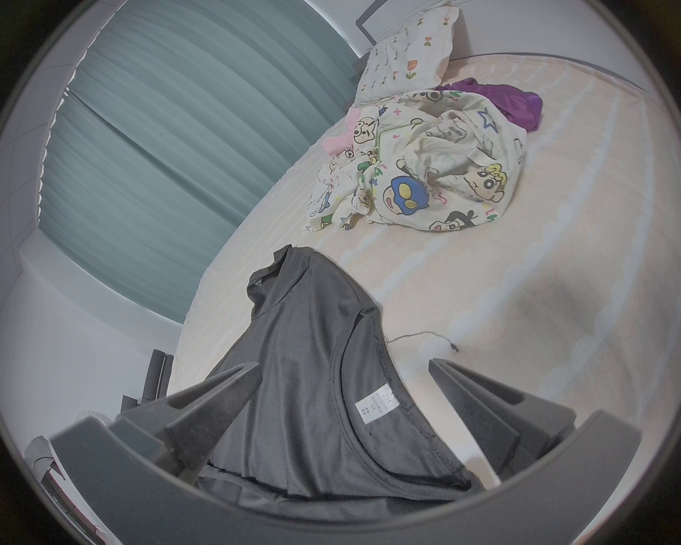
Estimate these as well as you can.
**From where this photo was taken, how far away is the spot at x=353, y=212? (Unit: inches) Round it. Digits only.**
10

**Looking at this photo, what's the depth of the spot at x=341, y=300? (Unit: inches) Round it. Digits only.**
8

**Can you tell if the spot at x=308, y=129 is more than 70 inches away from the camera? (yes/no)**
No.

